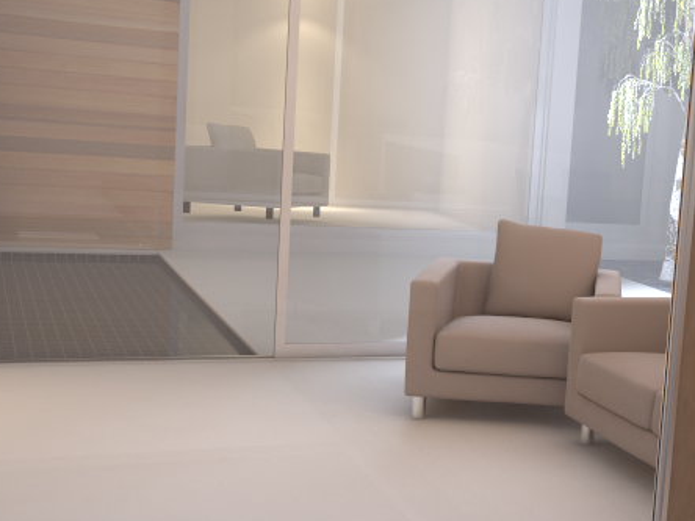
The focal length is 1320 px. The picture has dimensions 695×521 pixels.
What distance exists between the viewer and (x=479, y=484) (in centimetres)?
238

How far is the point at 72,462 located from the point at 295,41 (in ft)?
2.32

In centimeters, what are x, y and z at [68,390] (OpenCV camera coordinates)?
(-38, 19, 221)

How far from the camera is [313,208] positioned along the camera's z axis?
2254 mm

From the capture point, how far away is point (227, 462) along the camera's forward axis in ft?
7.47

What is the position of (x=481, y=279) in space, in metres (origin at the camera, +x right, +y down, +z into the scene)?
(0.22, 0.03, 2.33)

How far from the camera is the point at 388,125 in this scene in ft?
7.42

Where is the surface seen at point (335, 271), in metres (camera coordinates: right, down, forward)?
(-0.01, 0.02, 2.27)

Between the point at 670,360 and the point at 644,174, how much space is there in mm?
354

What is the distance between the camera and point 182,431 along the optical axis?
7.40 ft

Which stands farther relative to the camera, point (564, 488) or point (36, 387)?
point (564, 488)

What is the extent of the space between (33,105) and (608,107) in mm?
864

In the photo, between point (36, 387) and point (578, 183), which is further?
point (578, 183)

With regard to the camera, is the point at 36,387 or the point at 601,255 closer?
the point at 36,387

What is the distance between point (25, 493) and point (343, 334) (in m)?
0.49

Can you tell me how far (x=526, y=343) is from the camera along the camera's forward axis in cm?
236

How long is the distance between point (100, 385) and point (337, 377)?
34 cm

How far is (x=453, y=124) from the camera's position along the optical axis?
2284mm

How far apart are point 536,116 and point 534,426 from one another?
547mm

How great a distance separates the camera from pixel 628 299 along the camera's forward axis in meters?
2.39

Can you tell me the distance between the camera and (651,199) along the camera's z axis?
2.38 meters
